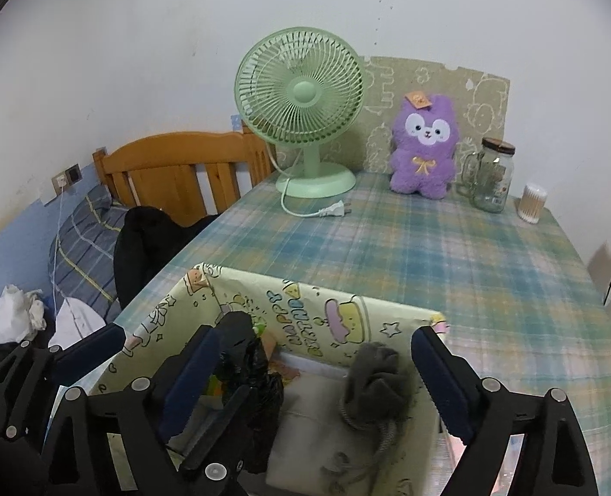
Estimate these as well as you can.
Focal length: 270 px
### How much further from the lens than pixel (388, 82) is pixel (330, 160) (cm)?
Depth difference is 16.1 cm.

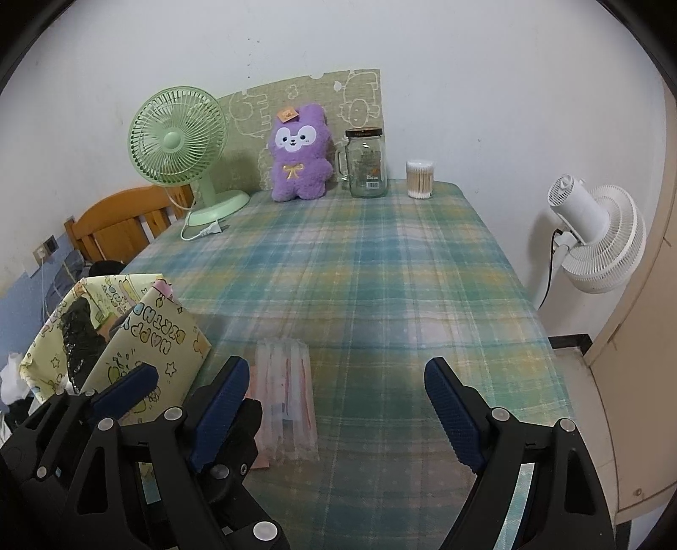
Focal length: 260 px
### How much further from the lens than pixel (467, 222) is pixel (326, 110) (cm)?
Depth difference is 10.2 cm.

